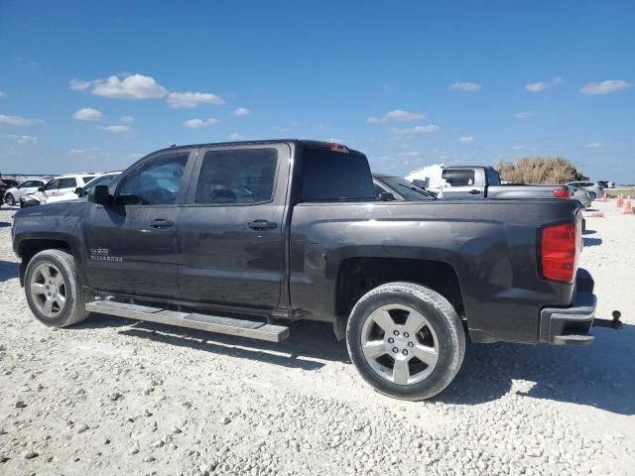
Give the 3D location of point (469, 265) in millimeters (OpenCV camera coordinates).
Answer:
(1017, 182, 2973)

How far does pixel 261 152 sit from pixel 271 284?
1177 mm

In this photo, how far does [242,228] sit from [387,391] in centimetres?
172

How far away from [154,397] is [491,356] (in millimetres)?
2872

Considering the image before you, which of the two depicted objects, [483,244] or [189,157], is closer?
[483,244]

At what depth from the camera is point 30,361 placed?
154 inches

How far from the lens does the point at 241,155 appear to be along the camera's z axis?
13.2 ft

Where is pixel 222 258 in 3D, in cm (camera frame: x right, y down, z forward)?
(-82, 18, 384)

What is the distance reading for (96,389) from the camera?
3.40 meters

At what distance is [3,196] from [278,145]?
2475 centimetres

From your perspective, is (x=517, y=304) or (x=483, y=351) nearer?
(x=517, y=304)

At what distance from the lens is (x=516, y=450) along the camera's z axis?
265 cm

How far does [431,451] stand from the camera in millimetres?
2635

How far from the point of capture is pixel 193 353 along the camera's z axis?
4.11 m

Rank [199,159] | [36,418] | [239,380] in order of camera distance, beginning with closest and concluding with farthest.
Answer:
1. [36,418]
2. [239,380]
3. [199,159]

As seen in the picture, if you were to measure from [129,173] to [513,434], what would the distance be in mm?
4068

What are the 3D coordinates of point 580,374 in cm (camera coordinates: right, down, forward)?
(216, 112, 365)

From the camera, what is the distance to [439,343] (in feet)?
10.1

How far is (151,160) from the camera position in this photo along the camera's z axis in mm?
4500

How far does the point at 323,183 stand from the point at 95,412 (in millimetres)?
2532

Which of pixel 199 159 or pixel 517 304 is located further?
pixel 199 159

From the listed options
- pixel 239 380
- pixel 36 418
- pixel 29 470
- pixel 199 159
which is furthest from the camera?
pixel 199 159

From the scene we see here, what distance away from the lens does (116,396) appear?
10.7 feet
